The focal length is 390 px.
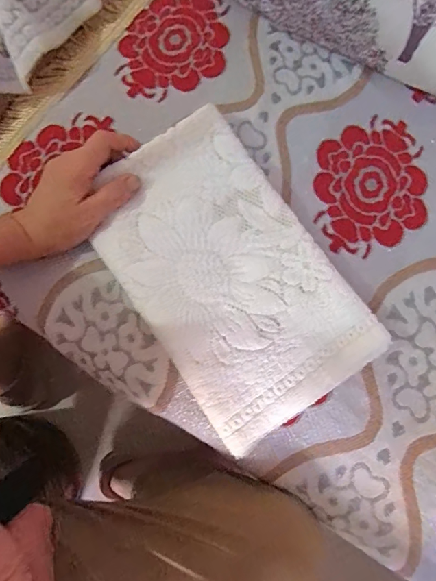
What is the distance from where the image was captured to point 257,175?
40.4 cm

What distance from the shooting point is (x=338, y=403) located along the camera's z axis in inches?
15.11

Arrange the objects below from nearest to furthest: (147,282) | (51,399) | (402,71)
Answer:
(147,282) → (402,71) → (51,399)

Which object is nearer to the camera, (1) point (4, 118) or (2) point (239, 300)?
(2) point (239, 300)

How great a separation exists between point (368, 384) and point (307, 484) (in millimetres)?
116

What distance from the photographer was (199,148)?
0.408 metres

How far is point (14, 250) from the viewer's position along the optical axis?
361 millimetres

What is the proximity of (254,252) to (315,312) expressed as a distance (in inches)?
3.30

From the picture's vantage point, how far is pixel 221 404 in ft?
1.188

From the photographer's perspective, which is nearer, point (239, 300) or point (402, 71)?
point (239, 300)

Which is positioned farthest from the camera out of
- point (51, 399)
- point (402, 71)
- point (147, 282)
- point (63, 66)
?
point (51, 399)

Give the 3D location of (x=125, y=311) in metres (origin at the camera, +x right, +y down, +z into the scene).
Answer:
(-0.095, 0.021, 0.399)

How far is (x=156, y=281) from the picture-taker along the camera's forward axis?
37.5 centimetres

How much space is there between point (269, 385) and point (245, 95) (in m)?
0.331

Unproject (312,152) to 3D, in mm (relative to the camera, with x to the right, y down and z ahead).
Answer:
(109, -158, 445)

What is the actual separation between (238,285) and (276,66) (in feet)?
0.935

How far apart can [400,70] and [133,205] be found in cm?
33.2

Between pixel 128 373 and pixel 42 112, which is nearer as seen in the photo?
pixel 128 373

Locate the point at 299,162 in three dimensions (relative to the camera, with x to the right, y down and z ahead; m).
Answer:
(0.092, -0.146, 0.440)

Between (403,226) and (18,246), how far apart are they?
39.9 centimetres

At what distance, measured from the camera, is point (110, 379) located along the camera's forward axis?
0.417 meters

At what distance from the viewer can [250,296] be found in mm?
381

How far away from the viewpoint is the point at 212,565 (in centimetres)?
34.6
